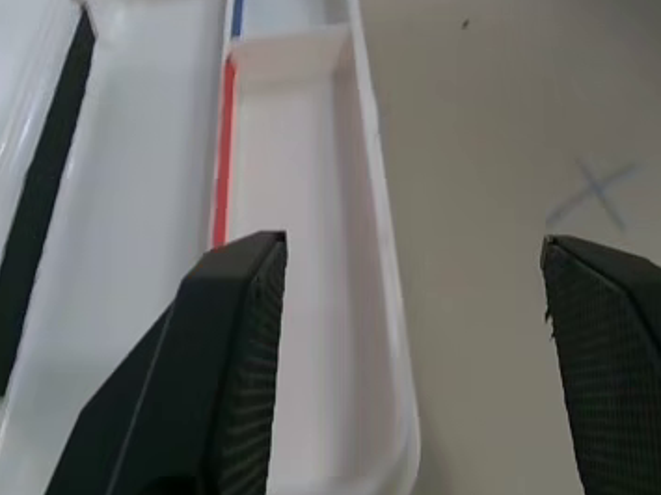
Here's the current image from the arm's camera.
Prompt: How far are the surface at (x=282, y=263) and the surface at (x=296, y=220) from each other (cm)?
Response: roughly 7.3 centimetres

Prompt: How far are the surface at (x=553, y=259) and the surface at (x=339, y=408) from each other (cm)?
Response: roughly 6.1 centimetres

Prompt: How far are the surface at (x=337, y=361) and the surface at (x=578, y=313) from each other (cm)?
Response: roughly 7.0 centimetres

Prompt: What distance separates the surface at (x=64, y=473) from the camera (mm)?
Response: roughly 64 millimetres

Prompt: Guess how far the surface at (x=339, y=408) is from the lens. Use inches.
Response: roughly 5.6 inches

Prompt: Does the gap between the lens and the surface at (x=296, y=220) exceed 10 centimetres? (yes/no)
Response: yes

